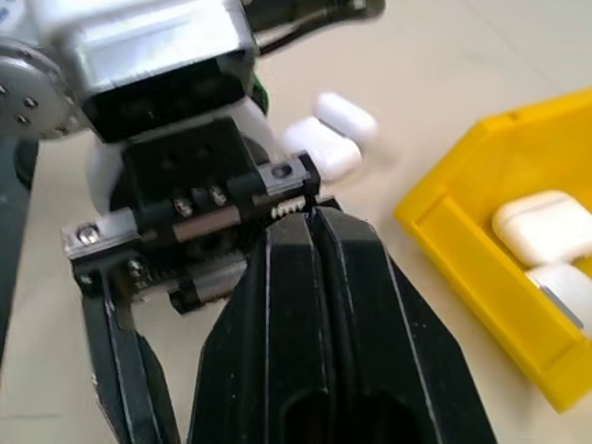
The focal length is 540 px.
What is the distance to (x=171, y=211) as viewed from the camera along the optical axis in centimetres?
13.7

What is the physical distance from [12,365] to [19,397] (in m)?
0.018

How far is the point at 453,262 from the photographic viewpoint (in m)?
0.263

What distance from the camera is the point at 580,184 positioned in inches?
13.13

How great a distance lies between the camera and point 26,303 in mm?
275

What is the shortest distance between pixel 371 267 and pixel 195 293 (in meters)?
0.096

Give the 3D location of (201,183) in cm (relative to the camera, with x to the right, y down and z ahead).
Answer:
(-2.5, -1.0, 14.3)

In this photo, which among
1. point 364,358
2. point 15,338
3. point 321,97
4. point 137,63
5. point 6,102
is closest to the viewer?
point 364,358

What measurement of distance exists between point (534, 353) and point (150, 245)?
17.3 centimetres

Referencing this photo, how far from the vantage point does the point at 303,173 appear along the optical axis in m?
0.144

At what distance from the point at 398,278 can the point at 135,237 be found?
86mm

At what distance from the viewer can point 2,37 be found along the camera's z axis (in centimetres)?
18.2

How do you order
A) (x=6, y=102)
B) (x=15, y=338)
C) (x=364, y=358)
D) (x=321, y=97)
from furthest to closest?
(x=321, y=97) → (x=15, y=338) → (x=6, y=102) → (x=364, y=358)

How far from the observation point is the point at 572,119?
282 mm

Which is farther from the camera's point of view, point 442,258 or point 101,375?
point 442,258

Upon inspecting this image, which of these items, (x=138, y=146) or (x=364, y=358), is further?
(x=138, y=146)

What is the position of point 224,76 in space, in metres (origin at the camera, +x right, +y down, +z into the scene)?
(-0.019, -0.038, 0.139)

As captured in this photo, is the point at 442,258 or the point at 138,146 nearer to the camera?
the point at 138,146

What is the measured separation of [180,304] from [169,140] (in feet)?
0.163

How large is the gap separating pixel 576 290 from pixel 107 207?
223 millimetres

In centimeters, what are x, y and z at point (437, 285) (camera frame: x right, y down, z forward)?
(7.4, 3.3, 28.6)

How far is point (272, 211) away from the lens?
14.7cm

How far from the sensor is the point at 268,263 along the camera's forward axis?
7.2 centimetres
